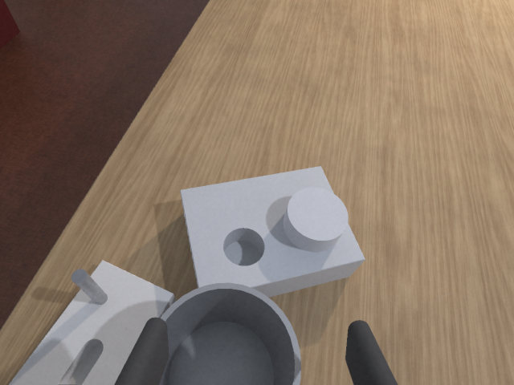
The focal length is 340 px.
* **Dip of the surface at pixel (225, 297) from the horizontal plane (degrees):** 90 deg
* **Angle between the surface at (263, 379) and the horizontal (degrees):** 0 deg
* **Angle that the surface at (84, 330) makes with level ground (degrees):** 0 deg
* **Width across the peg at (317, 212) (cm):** 4 centimetres
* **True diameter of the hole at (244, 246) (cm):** 3 centimetres
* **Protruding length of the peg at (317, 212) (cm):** 2 centimetres
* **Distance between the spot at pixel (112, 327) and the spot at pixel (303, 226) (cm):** 14 centimetres
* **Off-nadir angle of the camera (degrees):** 34 deg
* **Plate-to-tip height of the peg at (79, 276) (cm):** 4 centimetres
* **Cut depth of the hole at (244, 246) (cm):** 2 centimetres
